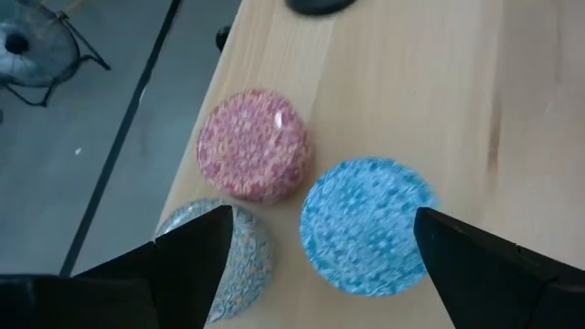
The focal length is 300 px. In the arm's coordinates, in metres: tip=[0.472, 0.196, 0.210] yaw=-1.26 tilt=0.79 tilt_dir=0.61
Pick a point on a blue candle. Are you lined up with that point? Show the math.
Blue candle: pixel (366, 224)
Where the gripper would land if lowered vertically: (334, 232)
Error right in the picture ≈ 0.015 m
Error up in the picture ≈ 0.003 m
Picture right, in the arm's axes = (cos(yaw), sin(yaw)) = (cos(-1.26), sin(-1.26)) = (0.306, -0.952)
Picture up, in the arm's axes = (-sin(yaw), cos(yaw)) = (0.952, 0.306)
Move = error right × picture right + error up × picture up = 0.015 × (0.306, -0.952) + 0.003 × (0.952, 0.306) = (0.007, -0.013) m
New position = tip + move = (0.472, 0.196) + (0.007, -0.013) = (0.479, 0.183) m
Distance to move = √(0.007² + (-0.013)²) = 0.015 m
Lined up (within 0.02 m)? 0.015 < 0.02, so yes
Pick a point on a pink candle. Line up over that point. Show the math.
Pink candle: pixel (251, 144)
Where the gripper would land if lowered vertically: (334, 232)
Error right in the picture ≈ -0.042 m
Error up in the picture ≈ 0.048 m
Picture right, in the arm's axes = (cos(yaw), sin(yaw)) = (cos(-1.26), sin(-1.26)) = (0.306, -0.952)
Picture up, in the arm's axes = (-sin(yaw), cos(yaw)) = (0.952, 0.306)
Move = error right × picture right + error up × picture up = -0.042 × (0.306, -0.952) + 0.048 × (0.952, 0.306) = (0.033, 0.055) m
New position = tip + move = (0.472, 0.196) + (0.033, 0.055) = (0.505, 0.251) m
Distance to move = √(0.033² + 0.055²) = 0.064 m
Lined up to begin with (within 0.02 m)? 0.064 ≥ 0.02, so no
